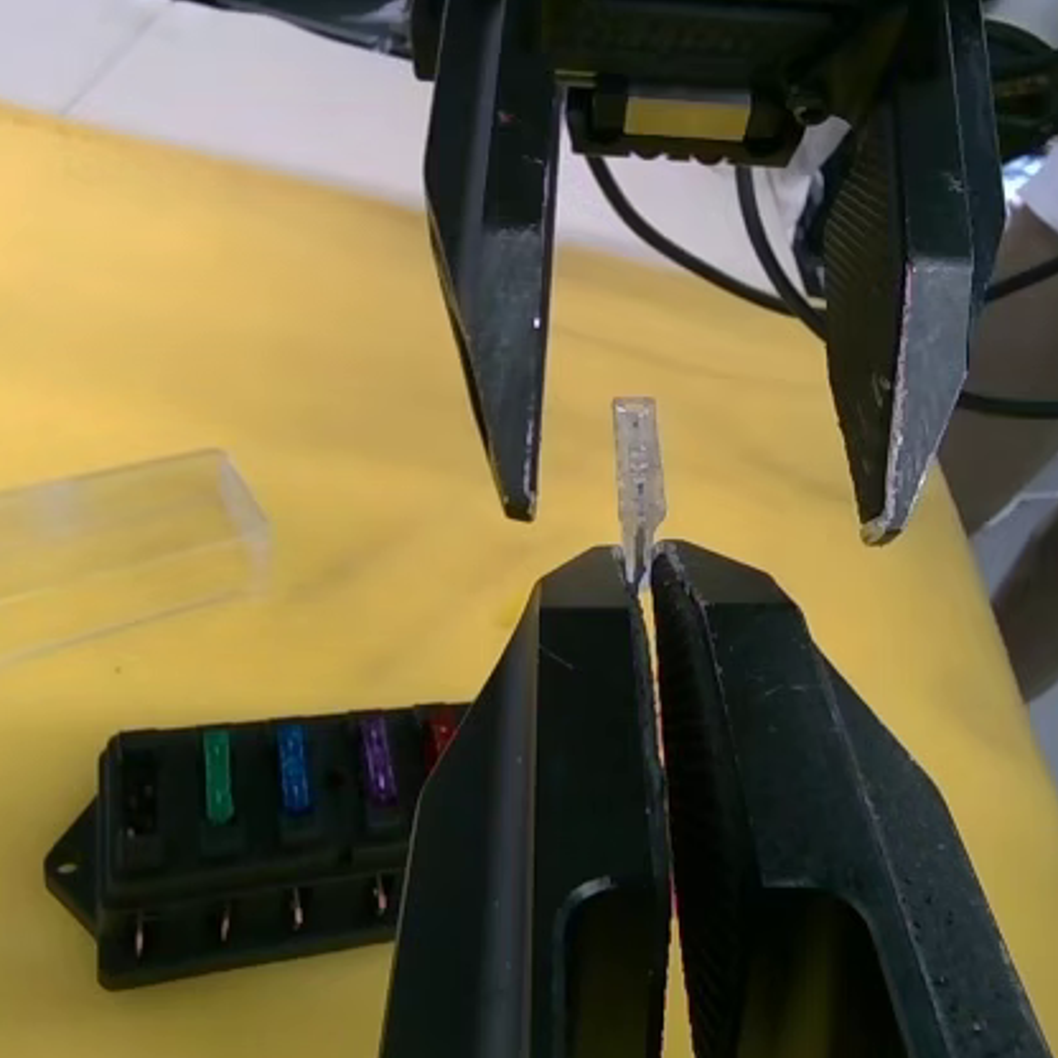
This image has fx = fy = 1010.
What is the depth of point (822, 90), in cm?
14.0
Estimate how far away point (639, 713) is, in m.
0.067
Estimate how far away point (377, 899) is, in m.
0.214
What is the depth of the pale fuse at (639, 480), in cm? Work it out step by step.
Physical size ≈ 1.9 cm
Edges: (636, 397), (644, 585)
Apparent size = sqrt((644 - 636)^2 + (585 - 397)^2) = 188 px
Distance = focal length * physical size / apparent size = 1010 * 1.9 / 188 = 10.2 cm
